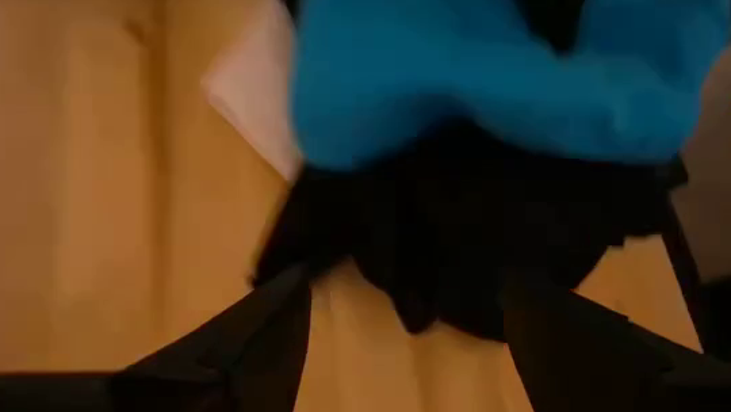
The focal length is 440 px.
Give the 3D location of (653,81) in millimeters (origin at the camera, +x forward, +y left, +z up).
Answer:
(165, -111, 48)

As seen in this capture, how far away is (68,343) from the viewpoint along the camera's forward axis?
0.218 meters

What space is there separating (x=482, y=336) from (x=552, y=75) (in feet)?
0.505

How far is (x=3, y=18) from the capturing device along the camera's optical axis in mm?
271

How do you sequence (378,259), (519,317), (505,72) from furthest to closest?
(378,259)
(505,72)
(519,317)

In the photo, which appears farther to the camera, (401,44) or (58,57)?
(58,57)

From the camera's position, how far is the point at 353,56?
16.5 centimetres

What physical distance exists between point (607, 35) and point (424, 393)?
198mm

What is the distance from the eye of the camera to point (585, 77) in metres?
0.158

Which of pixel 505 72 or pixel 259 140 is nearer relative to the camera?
pixel 505 72

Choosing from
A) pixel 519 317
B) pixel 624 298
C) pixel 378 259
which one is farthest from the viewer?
pixel 624 298

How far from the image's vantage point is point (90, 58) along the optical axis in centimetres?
27.3

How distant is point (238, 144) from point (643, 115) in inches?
8.36

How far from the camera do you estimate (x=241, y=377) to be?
0.205ft

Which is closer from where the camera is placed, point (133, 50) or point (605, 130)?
point (605, 130)

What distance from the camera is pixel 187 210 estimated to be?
251 mm

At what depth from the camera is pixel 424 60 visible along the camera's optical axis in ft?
0.525

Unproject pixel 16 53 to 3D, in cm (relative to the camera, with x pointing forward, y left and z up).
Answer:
(26.5, 20.7, 9.1)

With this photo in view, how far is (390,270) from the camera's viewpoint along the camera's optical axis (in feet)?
0.741

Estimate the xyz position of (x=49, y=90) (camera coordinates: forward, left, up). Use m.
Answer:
(0.261, 0.186, 0.068)

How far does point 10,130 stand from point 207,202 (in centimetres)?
11.5

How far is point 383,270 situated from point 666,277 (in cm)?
21.1
